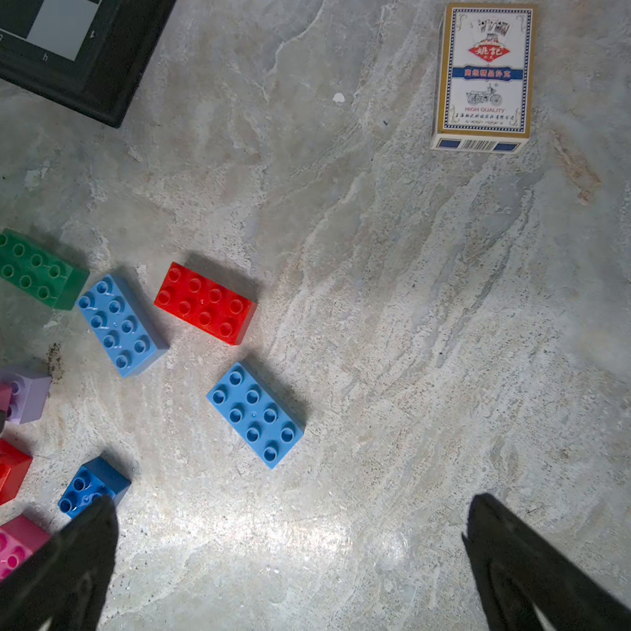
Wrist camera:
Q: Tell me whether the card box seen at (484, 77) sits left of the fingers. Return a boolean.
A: false
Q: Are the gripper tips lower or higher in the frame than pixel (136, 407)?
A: lower
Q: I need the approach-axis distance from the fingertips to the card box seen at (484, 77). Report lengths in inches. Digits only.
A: 8.3
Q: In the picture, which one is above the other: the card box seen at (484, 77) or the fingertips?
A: the card box seen at (484, 77)
